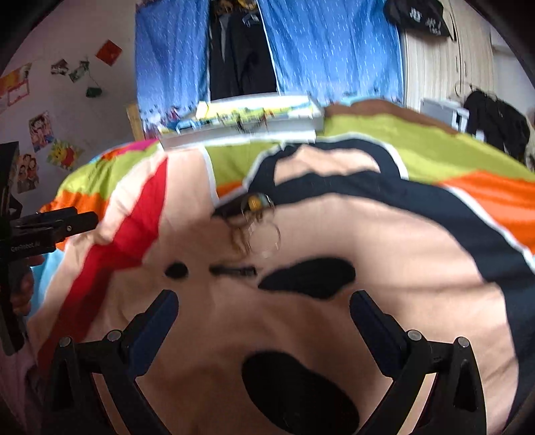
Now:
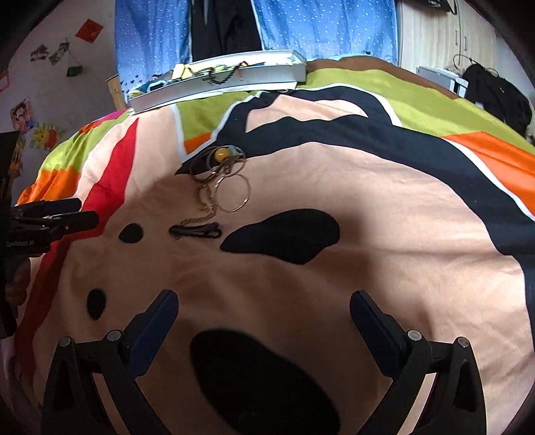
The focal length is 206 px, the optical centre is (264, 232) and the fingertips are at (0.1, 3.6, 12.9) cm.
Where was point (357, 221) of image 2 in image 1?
[369, 264]
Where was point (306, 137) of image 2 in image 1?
[326, 188]
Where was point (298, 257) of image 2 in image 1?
[321, 293]
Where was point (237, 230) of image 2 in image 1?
[271, 272]
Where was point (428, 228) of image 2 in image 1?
[426, 267]
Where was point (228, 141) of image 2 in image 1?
[259, 190]
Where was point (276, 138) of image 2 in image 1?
[301, 189]
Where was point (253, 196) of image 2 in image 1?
[283, 242]
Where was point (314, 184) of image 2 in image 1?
[335, 233]
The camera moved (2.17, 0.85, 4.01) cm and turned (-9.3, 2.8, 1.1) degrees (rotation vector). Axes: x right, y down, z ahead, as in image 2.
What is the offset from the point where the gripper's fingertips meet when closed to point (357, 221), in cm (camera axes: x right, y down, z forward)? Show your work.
In image 1: (369, 264)
Lens distortion: too large to triangulate
Estimated depth: about 15.6 cm
Right of the camera: about 7.6 cm
Down from the camera: about -0.9 cm
Offset = (right, down, depth) - fingertips = (7.6, -0.9, 15.6) - (0.1, 3.6, 12.9) = (7.5, -4.5, 2.7) cm
Would closing now pinch that exact spot? no
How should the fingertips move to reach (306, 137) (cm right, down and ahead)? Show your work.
In image 1: (326, 188)
Lens distortion: too large to triangulate
Estimated depth: about 21.3 cm
Right of the camera: about 4.8 cm
Down from the camera: about -10.9 cm
Offset = (right, down, depth) - fingertips = (4.8, -10.9, 21.3) - (0.1, 3.6, 12.9) = (4.7, -14.5, 8.4) cm
Would closing now pinch that exact spot? no
